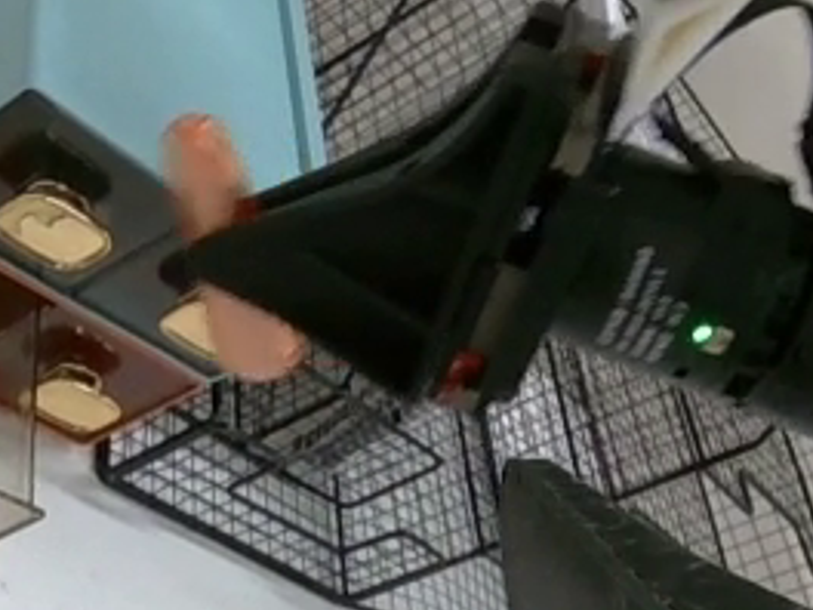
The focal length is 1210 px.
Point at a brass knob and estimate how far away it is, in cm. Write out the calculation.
Pixel: (47, 220)
Edges: (11, 201), (105, 253)
Size in pixels = sqrt((105 - 11)^2 + (253 - 201)^2) = 107 px
Actual size: about 3.6 cm
Distance from the camera = focal length * actual size / size in pixels = 1210 * 3.6 / 107 = 40.7 cm
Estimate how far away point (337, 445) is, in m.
0.634
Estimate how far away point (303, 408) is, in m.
0.611
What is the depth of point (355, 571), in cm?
67.2
